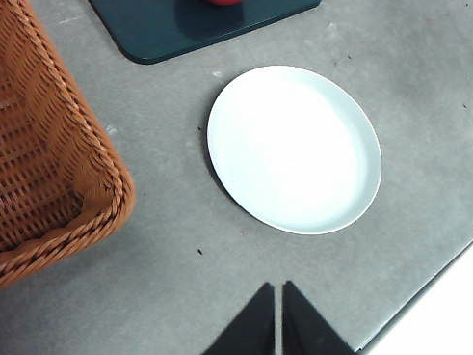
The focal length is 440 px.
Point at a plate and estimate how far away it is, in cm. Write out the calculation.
Location: (293, 149)
Edge pixels: (228, 84), (360, 216)
Span in pixels = √((360 − 228)² + (216 − 84)²) = 187 px
Actual span ≈ 19.0 cm
Depth = focal length × actual span / span in pixels = 440 × 19.0 / 187 = 44.7 cm
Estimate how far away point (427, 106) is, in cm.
54.7
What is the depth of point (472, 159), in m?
0.539
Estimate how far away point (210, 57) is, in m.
0.468
